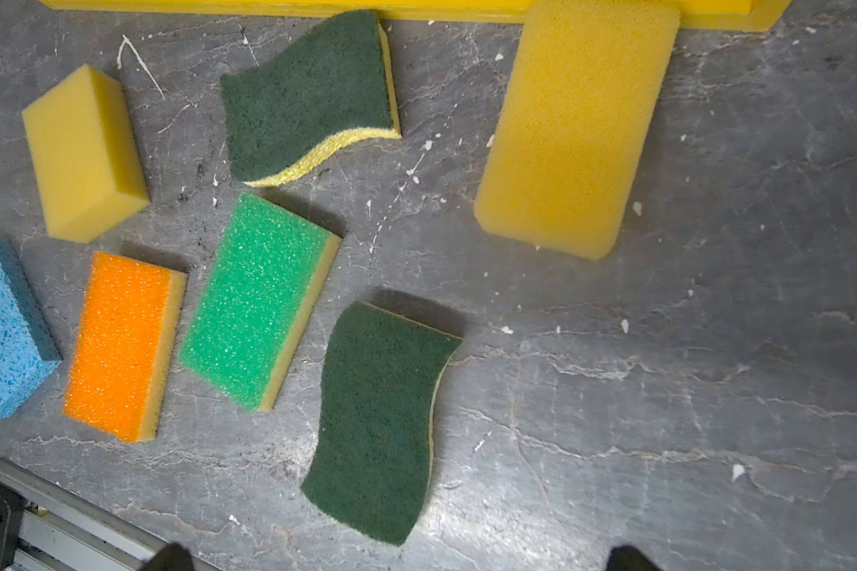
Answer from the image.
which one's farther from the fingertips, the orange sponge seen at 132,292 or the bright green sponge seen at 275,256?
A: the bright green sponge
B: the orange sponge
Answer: B
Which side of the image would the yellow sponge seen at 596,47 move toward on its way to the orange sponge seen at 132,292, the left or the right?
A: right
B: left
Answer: B
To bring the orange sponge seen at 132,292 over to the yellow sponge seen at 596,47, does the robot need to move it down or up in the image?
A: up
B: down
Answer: A
